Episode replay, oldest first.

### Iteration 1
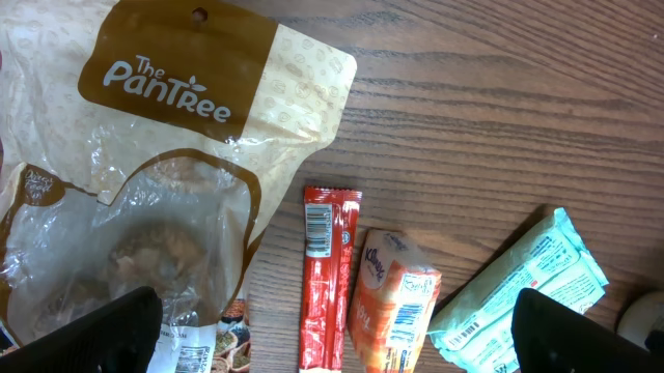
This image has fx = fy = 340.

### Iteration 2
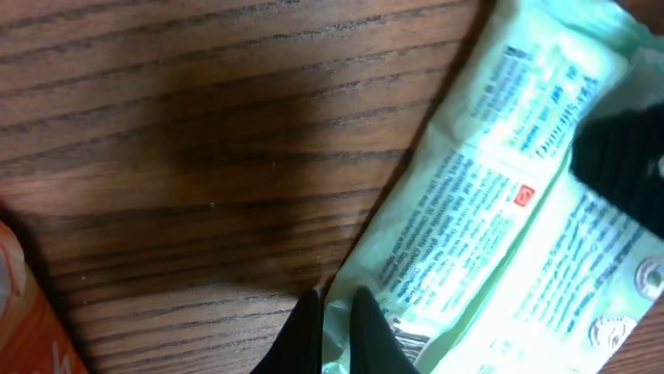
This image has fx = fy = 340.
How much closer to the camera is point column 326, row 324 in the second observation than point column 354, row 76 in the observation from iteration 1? 7.2 cm
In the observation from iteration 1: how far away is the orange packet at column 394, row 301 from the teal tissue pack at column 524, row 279 11.1 cm
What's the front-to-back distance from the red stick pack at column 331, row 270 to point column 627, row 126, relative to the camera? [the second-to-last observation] 3.5 cm
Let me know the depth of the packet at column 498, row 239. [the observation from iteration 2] 9.2 cm
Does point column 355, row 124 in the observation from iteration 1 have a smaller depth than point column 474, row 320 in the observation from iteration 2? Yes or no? no
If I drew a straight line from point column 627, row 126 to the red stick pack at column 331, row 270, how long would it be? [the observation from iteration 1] 23.6 cm
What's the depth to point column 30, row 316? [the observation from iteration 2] 7.6 cm
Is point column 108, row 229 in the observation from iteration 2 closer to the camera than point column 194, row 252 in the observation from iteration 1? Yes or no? yes
